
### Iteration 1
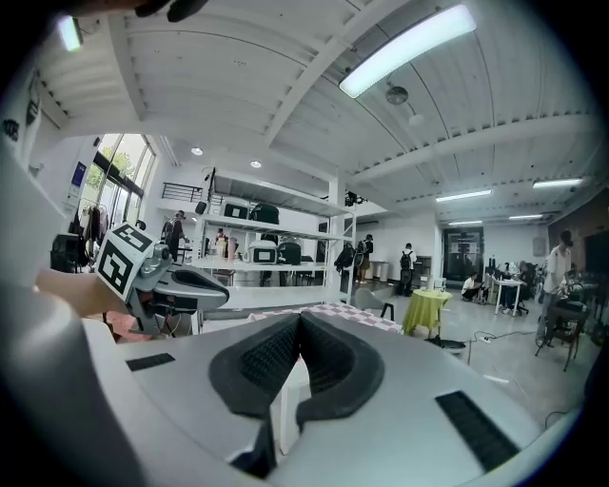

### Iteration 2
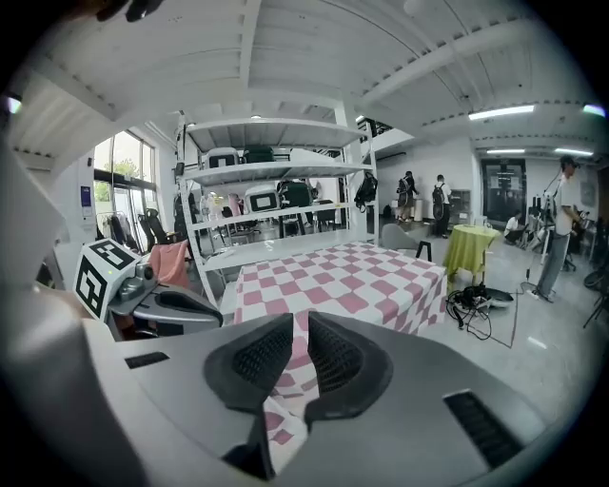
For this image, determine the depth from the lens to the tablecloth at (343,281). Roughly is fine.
0.5 m
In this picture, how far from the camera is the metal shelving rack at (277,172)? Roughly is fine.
1.5 m
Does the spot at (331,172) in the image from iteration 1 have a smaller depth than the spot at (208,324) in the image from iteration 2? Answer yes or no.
no
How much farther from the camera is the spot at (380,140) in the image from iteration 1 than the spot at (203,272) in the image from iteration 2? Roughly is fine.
0.7 m
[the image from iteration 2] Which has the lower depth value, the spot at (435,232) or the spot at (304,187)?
the spot at (304,187)
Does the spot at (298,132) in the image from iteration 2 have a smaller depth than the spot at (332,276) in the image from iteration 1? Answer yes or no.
yes
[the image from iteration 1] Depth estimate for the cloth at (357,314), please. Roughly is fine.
1.0 m
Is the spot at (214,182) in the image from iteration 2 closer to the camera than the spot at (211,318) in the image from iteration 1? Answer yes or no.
yes
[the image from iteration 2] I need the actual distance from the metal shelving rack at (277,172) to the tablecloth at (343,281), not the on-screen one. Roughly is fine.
1.4 m
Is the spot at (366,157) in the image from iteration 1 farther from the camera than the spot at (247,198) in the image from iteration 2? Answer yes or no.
yes
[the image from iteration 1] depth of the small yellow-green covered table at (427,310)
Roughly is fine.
1.4 m
